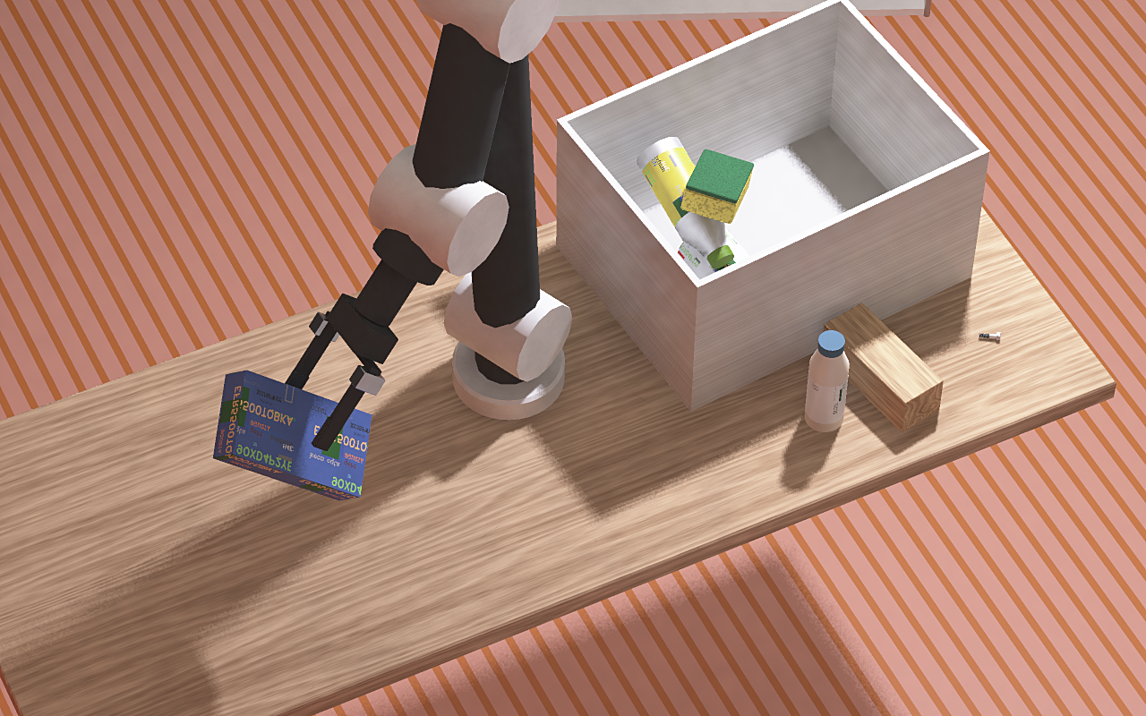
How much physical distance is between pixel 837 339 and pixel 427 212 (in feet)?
1.901

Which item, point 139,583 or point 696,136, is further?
point 696,136

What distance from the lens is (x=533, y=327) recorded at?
3.950 meters

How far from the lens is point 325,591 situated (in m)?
3.898

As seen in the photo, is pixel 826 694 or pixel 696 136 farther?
pixel 826 694

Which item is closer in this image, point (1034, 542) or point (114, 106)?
point (1034, 542)

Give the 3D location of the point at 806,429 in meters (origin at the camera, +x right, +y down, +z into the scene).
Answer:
(0.269, 0.082, 4.051)

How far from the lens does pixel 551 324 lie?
3984mm

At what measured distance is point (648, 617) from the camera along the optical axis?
4945 mm

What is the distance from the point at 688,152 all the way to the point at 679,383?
1.071ft

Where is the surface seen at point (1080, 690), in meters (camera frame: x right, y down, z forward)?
(0.704, 0.462, 4.871)

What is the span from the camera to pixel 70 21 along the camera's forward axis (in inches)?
224.12

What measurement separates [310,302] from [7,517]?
1.399 metres

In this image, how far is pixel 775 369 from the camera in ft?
13.463

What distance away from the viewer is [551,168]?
5.493m

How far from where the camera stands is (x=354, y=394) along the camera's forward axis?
3675mm

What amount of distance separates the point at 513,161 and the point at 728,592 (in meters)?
1.374
